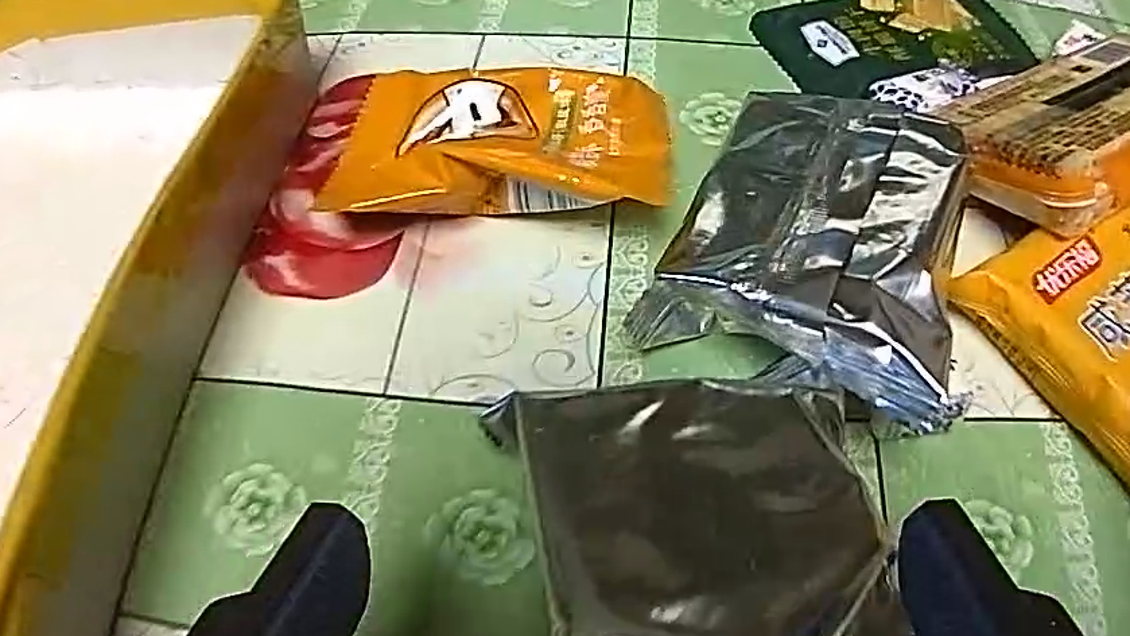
hey, in this photo is the small orange sachet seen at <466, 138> on the left or right side of the crinkled silver foil snack bag seen at <727, 619>? left
is the crinkled silver foil snack bag seen at <727, 619> closer to the camera than the small orange sachet or farther? one word please closer
Answer up or down. In the frame, which way is the small orange sachet from the crinkled silver foil snack bag seen at <727, 619>? up
